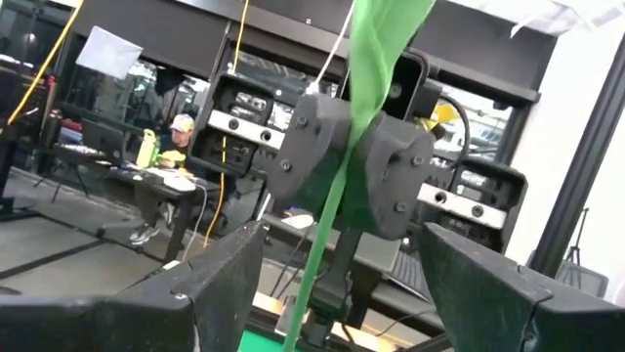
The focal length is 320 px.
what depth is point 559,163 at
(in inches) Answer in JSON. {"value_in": 109.1}
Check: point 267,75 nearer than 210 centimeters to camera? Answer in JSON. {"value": false}
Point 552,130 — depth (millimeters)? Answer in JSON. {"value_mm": 2901}
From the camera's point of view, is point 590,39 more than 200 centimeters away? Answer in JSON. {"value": true}
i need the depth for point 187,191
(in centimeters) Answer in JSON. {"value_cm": 185.5}
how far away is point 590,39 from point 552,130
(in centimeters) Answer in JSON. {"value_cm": 82.9}
